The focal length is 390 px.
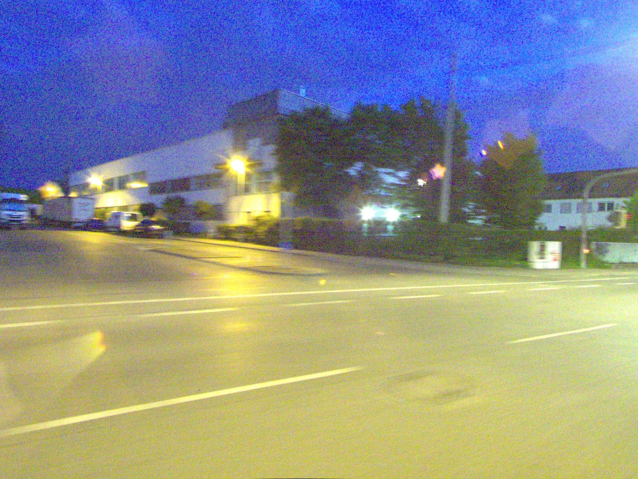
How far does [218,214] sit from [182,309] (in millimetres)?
32613

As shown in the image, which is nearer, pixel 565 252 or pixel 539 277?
pixel 539 277

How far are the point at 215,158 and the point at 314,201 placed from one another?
14899mm

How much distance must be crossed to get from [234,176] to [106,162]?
3295 cm

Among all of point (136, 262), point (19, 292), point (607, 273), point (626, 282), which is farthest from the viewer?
point (607, 273)

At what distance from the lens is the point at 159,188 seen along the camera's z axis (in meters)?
47.3

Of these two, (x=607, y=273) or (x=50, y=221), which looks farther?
(x=50, y=221)

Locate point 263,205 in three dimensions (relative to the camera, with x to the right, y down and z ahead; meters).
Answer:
(-4.90, -2.86, 34.23)

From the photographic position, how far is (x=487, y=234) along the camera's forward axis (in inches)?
852

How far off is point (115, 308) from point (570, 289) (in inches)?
544

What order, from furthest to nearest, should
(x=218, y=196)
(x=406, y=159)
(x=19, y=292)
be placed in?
(x=218, y=196) → (x=406, y=159) → (x=19, y=292)

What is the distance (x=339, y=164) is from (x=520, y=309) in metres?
19.5

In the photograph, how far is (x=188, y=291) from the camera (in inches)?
378

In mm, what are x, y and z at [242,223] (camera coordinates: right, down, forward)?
(-6293, -1264, 31898)

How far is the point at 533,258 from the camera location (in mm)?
21876

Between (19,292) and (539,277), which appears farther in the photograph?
(539,277)

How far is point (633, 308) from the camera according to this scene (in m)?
9.93

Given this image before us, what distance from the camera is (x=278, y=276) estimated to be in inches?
527

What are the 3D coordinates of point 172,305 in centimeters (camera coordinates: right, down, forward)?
(-296, 127, 780)

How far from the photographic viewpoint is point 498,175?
84.6ft

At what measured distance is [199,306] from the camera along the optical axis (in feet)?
25.8

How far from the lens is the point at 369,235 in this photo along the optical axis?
23760mm

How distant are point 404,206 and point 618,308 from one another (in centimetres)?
2124
